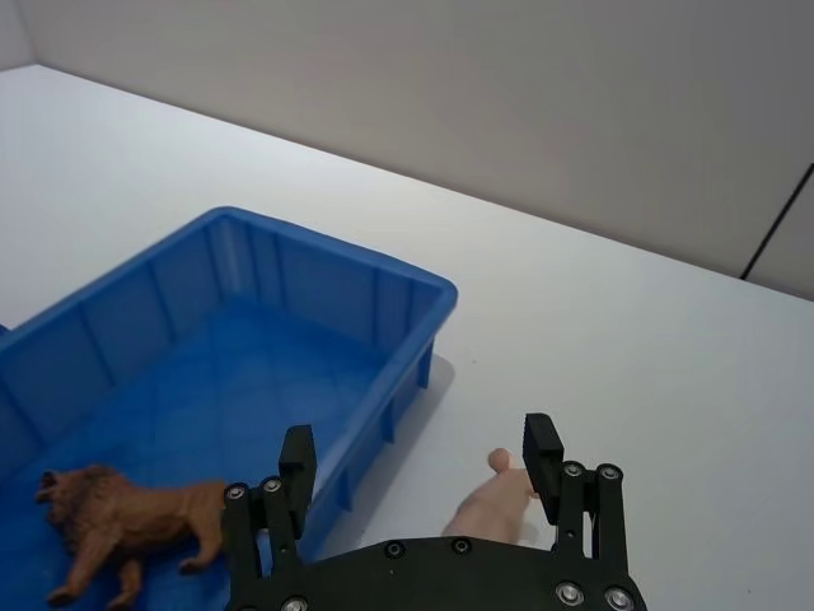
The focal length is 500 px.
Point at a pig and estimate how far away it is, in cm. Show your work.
Location: (490, 508)
Edge pixels: (472, 491), (524, 523)
Apparent size = √((524 - 472)² + (523 - 491)²) = 61 px
Real size ≈ 2.6 cm
Depth = focal length · real size / apparent size = 500 · 2.6 / 61 = 21.3 cm
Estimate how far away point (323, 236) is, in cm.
31.1
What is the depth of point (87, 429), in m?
0.271
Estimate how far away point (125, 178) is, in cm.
49.0
